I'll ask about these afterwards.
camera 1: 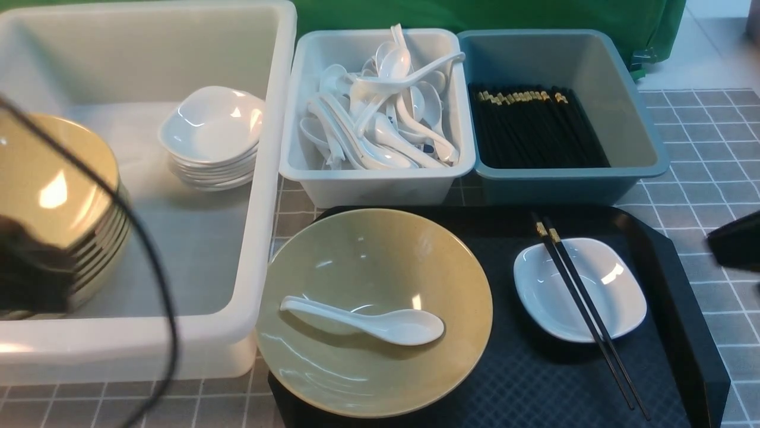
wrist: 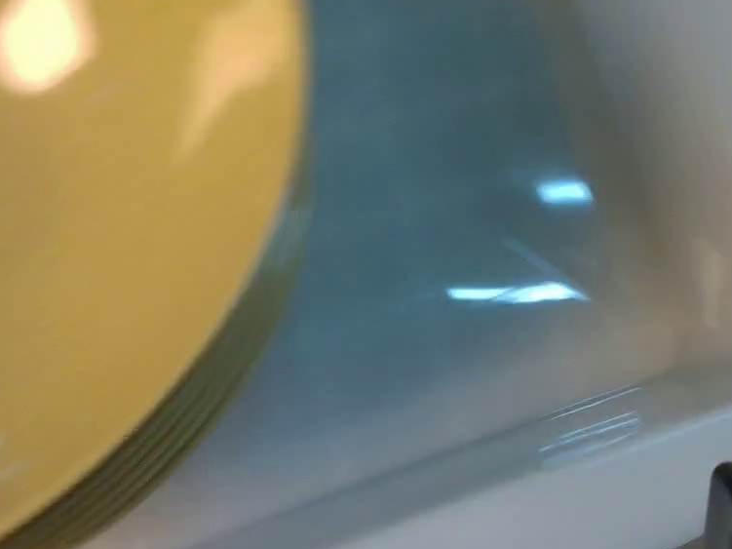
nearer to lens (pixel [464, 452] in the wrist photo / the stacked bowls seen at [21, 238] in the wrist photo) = the stacked bowls seen at [21, 238] in the wrist photo
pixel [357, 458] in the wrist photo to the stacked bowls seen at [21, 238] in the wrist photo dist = 146 millimeters
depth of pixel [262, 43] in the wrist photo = 238 millimeters
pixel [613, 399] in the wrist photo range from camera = 339 millimeters
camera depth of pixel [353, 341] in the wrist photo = 356 millimeters
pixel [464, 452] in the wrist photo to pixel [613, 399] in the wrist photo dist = 64 millimeters
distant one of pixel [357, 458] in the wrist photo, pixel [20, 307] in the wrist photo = pixel [357, 458] in the wrist photo
